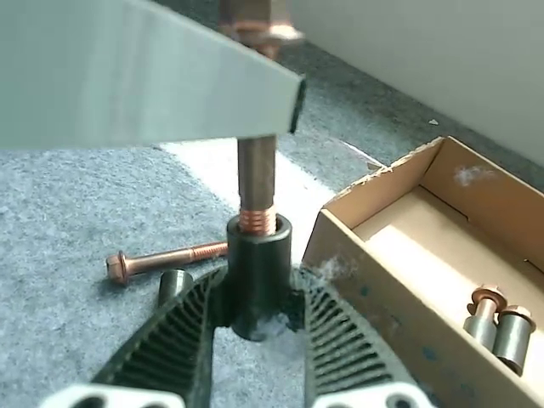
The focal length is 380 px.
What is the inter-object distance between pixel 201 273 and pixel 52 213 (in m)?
0.105

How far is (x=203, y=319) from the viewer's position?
0.319 ft

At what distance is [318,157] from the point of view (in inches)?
13.59

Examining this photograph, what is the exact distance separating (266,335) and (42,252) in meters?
0.179

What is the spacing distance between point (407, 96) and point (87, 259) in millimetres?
395

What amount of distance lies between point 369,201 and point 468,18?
10.06 inches

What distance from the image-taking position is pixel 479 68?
407 mm

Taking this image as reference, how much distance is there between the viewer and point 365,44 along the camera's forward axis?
1.573ft

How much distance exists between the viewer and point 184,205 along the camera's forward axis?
0.900 ft

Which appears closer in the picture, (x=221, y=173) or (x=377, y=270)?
(x=377, y=270)

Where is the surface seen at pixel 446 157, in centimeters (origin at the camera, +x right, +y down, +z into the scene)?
(13.3, -3.8, 31.0)

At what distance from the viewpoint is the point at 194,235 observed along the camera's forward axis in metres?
0.257

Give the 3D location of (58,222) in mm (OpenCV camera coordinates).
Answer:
(-142, 11, 244)

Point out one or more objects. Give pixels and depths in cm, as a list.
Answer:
- sleeve (257, 259): 10.2 cm

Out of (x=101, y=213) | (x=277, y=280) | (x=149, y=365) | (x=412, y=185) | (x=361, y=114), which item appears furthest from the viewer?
(x=361, y=114)

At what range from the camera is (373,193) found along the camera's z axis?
0.888 feet

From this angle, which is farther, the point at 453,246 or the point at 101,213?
the point at 453,246

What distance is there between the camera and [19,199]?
0.251 metres
